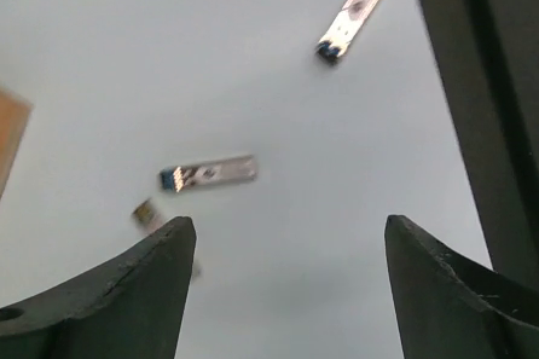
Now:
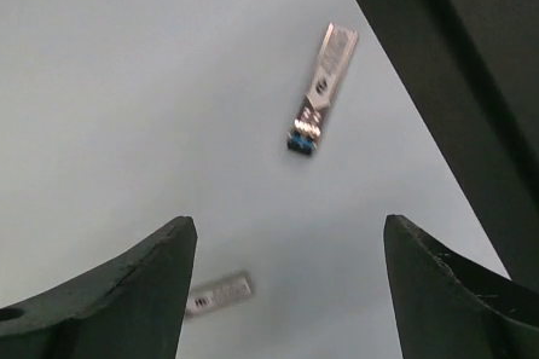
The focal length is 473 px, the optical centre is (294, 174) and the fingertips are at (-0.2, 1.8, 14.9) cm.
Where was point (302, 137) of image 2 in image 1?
[329, 46]
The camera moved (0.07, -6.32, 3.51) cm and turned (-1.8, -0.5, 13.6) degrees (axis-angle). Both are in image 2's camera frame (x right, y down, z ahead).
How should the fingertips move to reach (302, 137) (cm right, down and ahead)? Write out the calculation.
Match in image 1: (329, 46)
Lens distortion: small
Corrected for the turn = (329, 46) rotated by (1.8, 0.5, -13.6) degrees = (300, 25)
Shift in y = 25 - 137 = -112 px
Pixels from centre = 25 - 174 = -149 px
Depth = (focal length * move down - pixels from centre * move ahead) / shift = (473 * (-6.32) - (-149) * 3.51) / (-112) = (-2989.36 - (-522.99)) / (-112) = -2466.37 / (-112) = 22.0 cm
Right of the camera = (x - centre x) * depth / focal length = (302 - 294) * 22.0 / 473 = 0.4 cm
Down from the camera = (y - centre y) * depth / focal length = (137 - 174) * 22.0 / 473 = -1.7 cm
Offset = (right, down, depth) - fingertips = (0.4, -1.7, 22.0) - (-0.2, 1.8, 14.9) = (0.6, -3.5, 7.1) cm
Between the fingers? no
